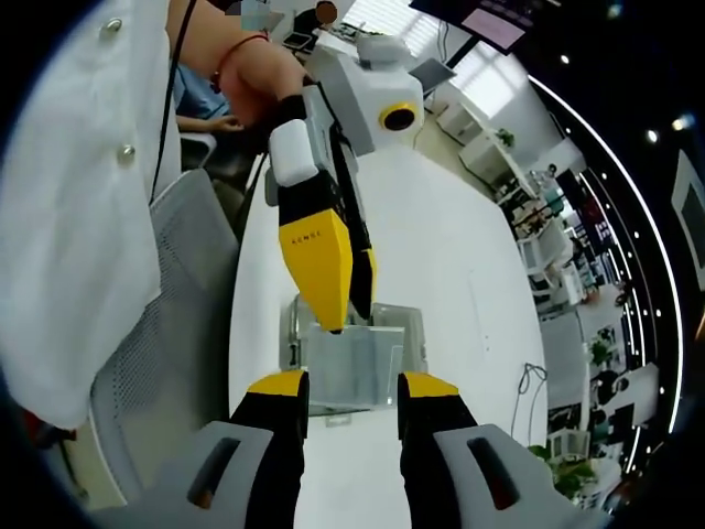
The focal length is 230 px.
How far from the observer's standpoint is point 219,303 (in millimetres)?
291

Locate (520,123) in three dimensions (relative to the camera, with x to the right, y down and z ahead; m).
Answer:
(3.906, -3.410, 3.570)

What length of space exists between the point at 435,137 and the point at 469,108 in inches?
65.24

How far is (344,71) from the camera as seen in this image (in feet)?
0.34

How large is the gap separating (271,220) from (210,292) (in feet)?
0.53

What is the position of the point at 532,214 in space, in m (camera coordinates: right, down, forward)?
(3.001, -0.933, 2.973)

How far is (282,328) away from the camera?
0.31 m

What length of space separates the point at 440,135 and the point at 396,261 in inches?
167.26

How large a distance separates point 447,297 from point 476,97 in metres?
5.33

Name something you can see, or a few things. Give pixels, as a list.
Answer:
- thin clear plastic divider (350, 369)

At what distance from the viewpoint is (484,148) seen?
2.98 meters

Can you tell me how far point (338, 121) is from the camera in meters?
0.13

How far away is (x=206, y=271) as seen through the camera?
25.0 centimetres

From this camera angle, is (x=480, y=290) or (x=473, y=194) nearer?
(x=480, y=290)

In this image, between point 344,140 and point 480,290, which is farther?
point 480,290

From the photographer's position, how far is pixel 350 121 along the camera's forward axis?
0.13 m

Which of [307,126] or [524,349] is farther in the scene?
[524,349]

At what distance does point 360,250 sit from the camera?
0.16 m
